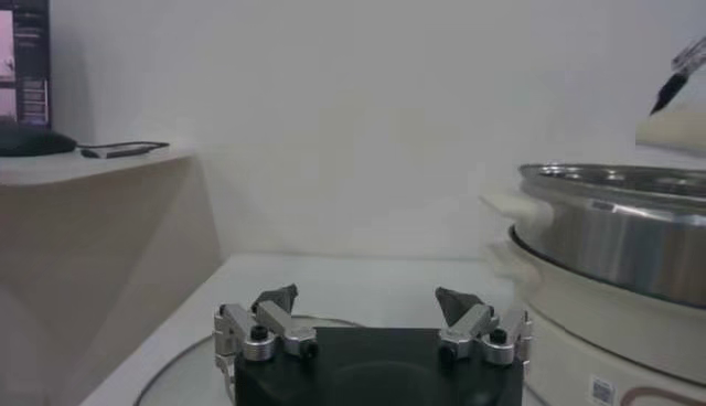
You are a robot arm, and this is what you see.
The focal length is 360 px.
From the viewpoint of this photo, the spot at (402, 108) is 674 millimetres away.
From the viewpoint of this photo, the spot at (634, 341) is 275 millimetres away.
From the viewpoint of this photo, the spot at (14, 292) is 792 millimetres away.
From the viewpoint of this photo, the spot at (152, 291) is 777 millimetres away.
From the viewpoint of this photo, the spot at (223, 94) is 687 millimetres away.
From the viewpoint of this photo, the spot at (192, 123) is 701 millimetres away.
